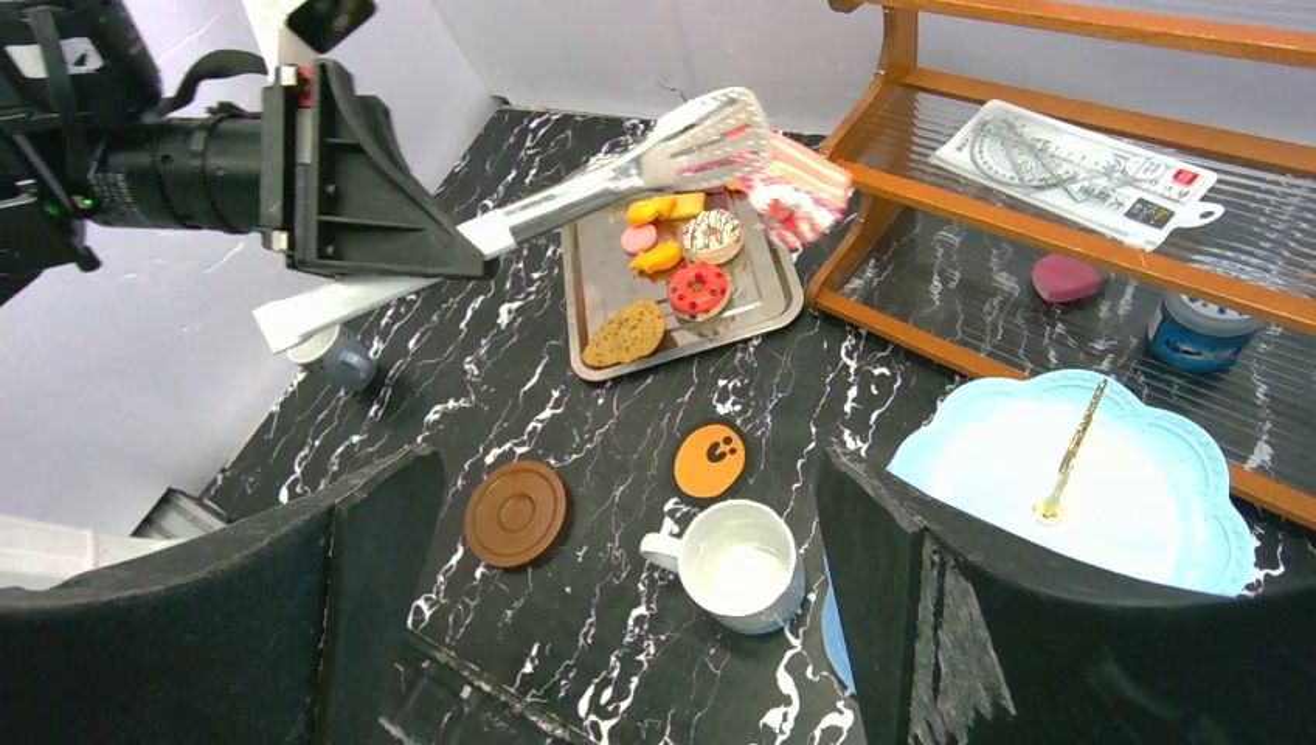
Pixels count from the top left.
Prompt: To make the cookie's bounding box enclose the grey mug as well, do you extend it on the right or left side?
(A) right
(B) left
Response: B

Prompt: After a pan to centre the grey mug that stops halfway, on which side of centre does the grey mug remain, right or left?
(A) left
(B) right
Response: A

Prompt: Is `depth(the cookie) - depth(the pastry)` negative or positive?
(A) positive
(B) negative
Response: A

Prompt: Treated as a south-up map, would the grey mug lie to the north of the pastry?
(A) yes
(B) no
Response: A

